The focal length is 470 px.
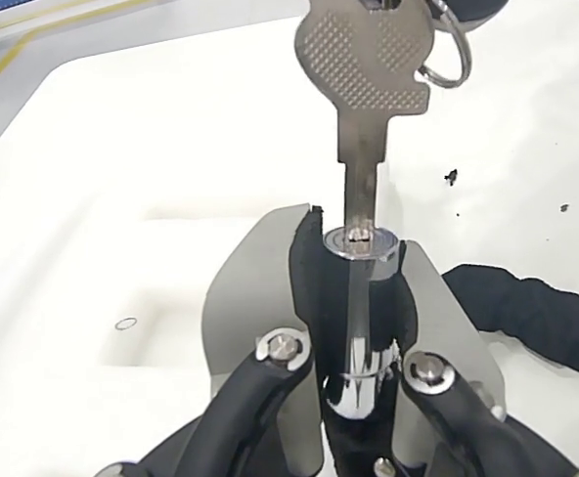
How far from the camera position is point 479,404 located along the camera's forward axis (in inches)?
3.09

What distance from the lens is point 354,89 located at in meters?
0.094

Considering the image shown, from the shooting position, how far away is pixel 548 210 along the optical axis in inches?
10.52

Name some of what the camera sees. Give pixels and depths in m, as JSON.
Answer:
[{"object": "keyhole", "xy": [364, 236], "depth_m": 0.113}, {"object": "key", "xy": [364, 58], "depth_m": 0.090}, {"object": "lock", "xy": [356, 351], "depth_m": 0.107}]

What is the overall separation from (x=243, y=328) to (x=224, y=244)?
16.9cm

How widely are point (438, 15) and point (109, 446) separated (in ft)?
0.644

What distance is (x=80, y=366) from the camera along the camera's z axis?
0.231 m

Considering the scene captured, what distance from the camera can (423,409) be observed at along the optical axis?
0.265 ft

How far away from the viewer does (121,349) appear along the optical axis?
238mm

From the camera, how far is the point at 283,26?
1.743ft

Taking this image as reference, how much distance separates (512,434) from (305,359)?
39mm

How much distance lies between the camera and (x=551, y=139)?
1.018 feet

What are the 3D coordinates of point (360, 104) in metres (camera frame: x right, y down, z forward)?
(0.014, -0.027, 0.095)

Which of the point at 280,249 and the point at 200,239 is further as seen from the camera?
the point at 200,239

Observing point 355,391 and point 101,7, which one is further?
point 101,7

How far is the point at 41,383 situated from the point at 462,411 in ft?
0.694

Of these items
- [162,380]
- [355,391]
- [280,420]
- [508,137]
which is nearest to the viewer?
[280,420]

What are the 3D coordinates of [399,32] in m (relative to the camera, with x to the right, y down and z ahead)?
(0.020, -0.038, 0.084)
